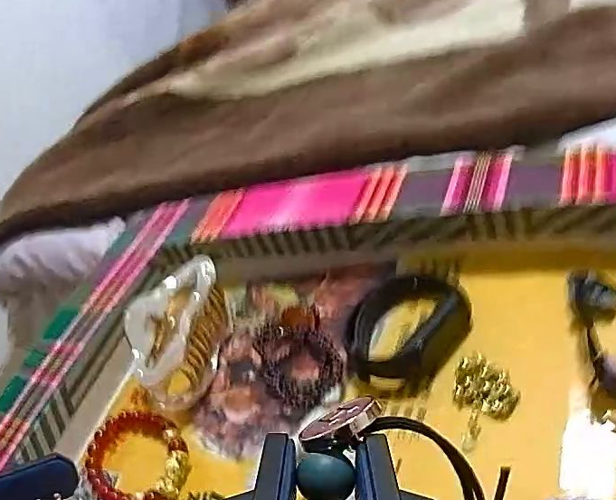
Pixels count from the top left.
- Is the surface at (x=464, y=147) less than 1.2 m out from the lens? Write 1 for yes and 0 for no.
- 1
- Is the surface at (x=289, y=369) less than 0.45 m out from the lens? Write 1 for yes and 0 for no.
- 1
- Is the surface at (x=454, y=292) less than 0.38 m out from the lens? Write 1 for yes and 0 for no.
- 1
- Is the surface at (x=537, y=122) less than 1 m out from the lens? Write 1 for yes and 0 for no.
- 1
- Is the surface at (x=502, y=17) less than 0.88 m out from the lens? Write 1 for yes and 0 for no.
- 1
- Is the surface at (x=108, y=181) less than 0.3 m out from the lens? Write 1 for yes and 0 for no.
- 0
